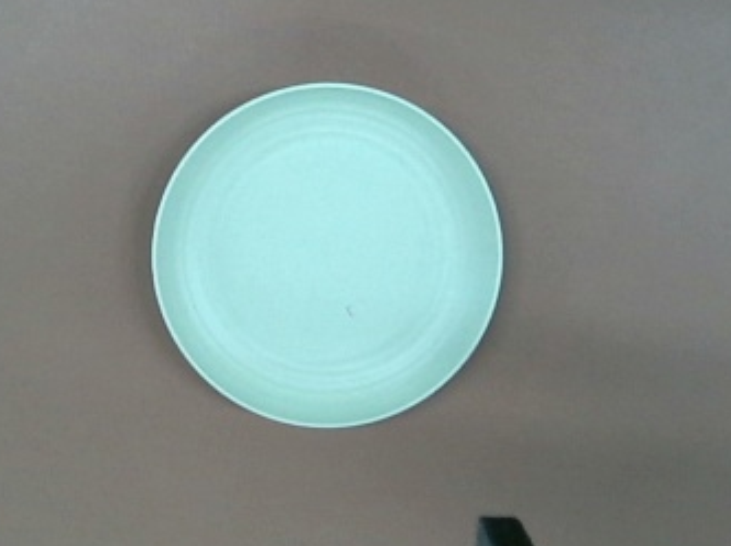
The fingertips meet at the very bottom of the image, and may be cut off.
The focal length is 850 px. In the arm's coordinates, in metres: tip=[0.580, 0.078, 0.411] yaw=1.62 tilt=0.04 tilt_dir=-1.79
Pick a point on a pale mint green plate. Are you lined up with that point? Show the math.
Pale mint green plate: at (325, 231)
Going straight down, the gripper lands at: (290, 250)
Error right in the picture ≈ 0.024 m
Error up in the picture ≈ 0.012 m
Picture right, in the arm's axes = (cos(yaw), sin(yaw)) = (cos(1.62), sin(1.62)) = (-0.049, 0.999)
Picture up, in the arm's axes = (-sin(yaw), cos(yaw)) = (-0.999, -0.049)
Move = error right × picture right + error up × picture up = 0.024 × (-0.049, 0.999) + 0.012 × (-0.999, -0.049) = (-0.013, 0.023) m
Target = tip + move = (0.580, 0.078) + (-0.013, 0.023) = (0.567, 0.101) m
Distance to move = √((-0.013)² + 0.023²) = 0.026 m
Lined up (within 0.02 m)? 0.026 ≥ 0.02, so no
